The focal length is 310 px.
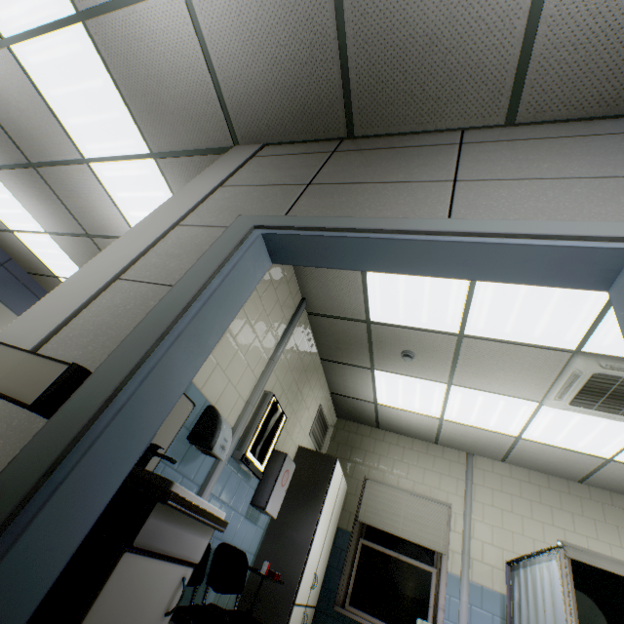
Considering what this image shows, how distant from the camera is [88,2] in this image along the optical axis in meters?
2.24

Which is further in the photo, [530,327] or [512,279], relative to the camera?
[530,327]

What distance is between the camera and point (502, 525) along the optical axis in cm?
452

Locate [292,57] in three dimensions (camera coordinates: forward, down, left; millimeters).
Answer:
(2045, -1671, 125)

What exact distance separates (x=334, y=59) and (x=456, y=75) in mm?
749

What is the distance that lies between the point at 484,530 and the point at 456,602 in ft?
3.17

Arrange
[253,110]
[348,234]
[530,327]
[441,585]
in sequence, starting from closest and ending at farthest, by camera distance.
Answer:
1. [348,234]
2. [253,110]
3. [530,327]
4. [441,585]

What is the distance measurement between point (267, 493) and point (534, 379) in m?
3.14

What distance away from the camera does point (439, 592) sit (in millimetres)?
4145

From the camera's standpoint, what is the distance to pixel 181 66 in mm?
2336

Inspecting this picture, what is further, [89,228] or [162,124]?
[89,228]

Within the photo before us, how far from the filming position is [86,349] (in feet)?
4.03

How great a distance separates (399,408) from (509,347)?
7.15 feet

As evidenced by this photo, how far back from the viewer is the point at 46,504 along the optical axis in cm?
82

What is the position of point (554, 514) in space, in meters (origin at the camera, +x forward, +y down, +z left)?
(4.49, 2.91, -3.49)

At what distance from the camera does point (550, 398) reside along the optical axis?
137 inches

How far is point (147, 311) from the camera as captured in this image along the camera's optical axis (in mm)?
1322

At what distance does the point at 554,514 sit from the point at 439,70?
5768 mm

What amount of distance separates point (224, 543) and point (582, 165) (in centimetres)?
355

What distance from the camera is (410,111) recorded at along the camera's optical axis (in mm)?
2033

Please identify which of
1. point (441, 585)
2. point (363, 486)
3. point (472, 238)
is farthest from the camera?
point (363, 486)

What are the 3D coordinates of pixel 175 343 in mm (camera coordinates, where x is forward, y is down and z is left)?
(1161, 118, 510)
